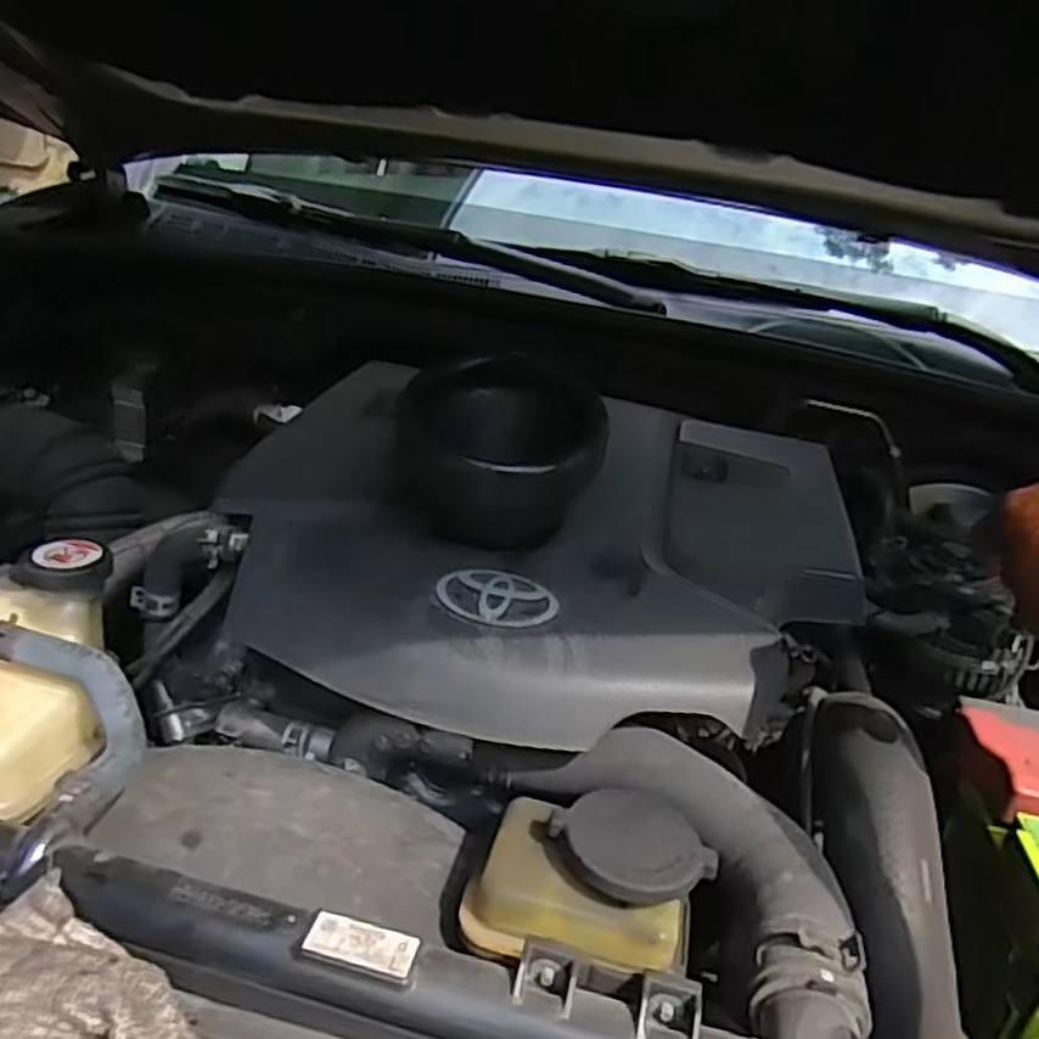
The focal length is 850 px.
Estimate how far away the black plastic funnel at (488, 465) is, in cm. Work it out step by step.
Endpoints: (394, 449), (606, 449)
True span ≈ 13.9 cm
Span in pixels = 606 - 394 = 212 px
Distance from the camera = focal length · true span / span in pixels = 850 · 13.9 / 212 = 55.7 cm
